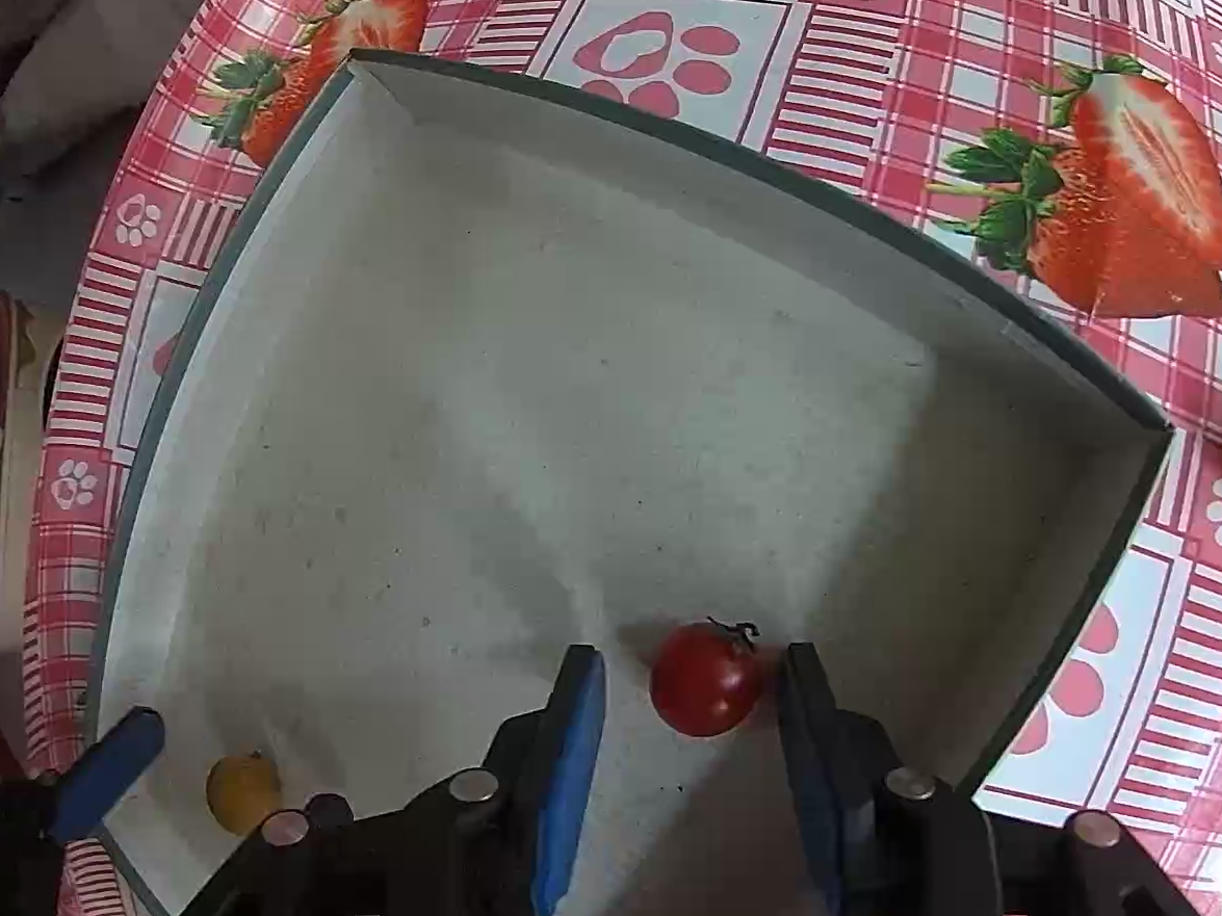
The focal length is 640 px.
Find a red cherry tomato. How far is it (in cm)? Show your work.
Pixel: (705, 674)
Endpoints: (651, 678), (761, 678)
Size in the image = 761 − 651 = 110 px
Real size ≈ 2.2 cm
Depth = focal length × real size ÷ size in the image = 640 × 2.2 ÷ 110 = 12.8 cm
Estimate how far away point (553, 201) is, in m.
0.146
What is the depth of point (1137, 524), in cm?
8.6
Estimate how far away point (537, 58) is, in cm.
15.6
